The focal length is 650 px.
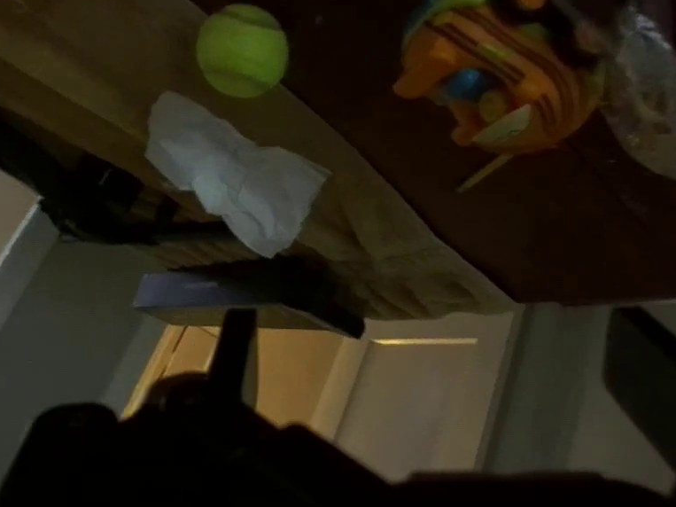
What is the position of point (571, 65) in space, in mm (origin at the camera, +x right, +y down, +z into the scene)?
(129, -104, 363)

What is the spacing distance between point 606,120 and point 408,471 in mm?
1975

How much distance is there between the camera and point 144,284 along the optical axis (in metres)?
1.10

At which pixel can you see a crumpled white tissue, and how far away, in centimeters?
(237,173), 58.9 centimeters

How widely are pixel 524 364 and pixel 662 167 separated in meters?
1.69

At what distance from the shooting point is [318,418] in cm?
271.8

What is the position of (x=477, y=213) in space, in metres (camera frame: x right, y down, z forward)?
(0.126, -0.037, 0.592)

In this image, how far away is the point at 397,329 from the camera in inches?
100.03

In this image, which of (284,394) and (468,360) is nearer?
(468,360)

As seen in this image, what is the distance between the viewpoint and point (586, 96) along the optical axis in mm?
370

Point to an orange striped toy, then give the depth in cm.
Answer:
(503, 66), 35.6 cm

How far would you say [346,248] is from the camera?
28.07 inches

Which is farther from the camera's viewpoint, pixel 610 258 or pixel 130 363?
pixel 130 363

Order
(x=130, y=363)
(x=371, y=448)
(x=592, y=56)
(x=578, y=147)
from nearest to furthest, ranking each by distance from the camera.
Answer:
(x=592, y=56)
(x=578, y=147)
(x=130, y=363)
(x=371, y=448)

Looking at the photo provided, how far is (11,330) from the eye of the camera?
180.1 centimetres

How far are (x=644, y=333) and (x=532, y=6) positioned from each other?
25.6 centimetres

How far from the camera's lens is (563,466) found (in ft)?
6.09

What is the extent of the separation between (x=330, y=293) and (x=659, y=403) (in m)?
0.63

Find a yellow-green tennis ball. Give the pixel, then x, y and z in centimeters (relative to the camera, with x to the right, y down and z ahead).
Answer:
(244, 50), at (-6.2, -13.4, 42.2)

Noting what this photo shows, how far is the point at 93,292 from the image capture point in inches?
78.74
